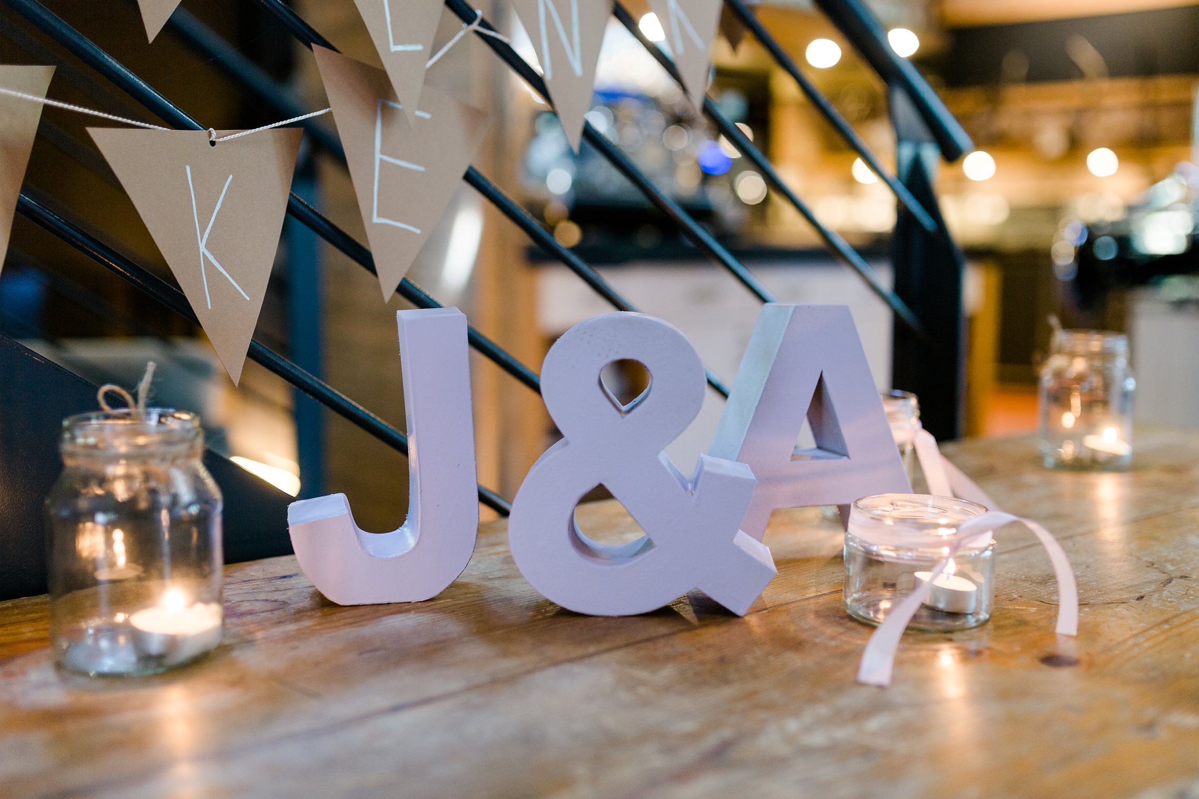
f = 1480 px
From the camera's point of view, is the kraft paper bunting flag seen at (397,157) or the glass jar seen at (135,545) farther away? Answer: The kraft paper bunting flag is more distant.
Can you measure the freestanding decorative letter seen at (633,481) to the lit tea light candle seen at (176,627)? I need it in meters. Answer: Approximately 0.253m.
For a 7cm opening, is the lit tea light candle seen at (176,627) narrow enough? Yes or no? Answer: yes
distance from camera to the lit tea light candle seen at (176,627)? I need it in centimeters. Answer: I'd estimate 74.5cm.
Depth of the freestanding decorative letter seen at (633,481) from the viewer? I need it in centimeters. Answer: That's 81.9cm.
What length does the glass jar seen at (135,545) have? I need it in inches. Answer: Roughly 5.1in at its longest.
